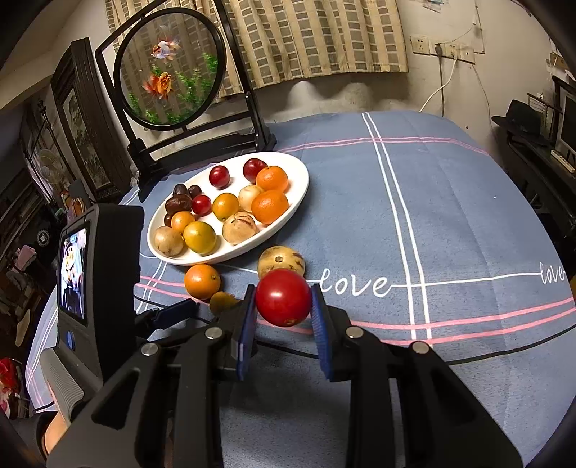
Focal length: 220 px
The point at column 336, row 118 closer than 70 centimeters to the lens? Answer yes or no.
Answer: Yes.
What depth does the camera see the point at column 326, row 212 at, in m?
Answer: About 0.264 meters.
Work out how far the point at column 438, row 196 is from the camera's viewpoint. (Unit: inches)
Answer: The point at column 438, row 196 sits about 8.8 inches away.
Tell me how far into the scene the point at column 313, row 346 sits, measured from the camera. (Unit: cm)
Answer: Estimated at 16.1 centimeters.
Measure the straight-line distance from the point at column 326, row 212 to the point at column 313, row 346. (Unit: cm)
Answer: I'd say 15.8 centimeters.
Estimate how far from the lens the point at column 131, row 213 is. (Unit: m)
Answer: The point at column 131, row 213 sits about 0.089 meters away.
